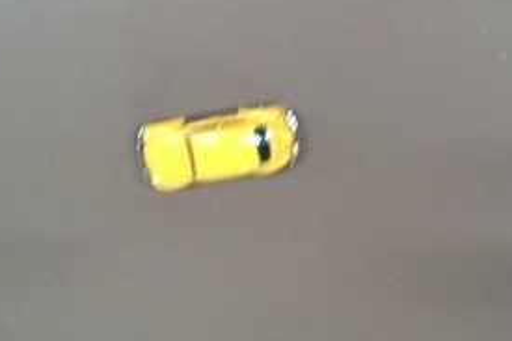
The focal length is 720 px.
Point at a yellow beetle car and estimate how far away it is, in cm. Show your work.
Pixel: (242, 142)
Edge pixels: (138, 160), (296, 134)
Apparent size = √((296 − 138)² + (160 − 134)²) = 160 px
True size ≈ 11.2 cm
Depth = focal length × true size ÷ apparent size = 720 × 11.2 ÷ 160 = 50.4 cm
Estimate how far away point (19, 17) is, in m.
0.503
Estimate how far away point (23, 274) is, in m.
0.538
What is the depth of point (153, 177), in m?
0.503
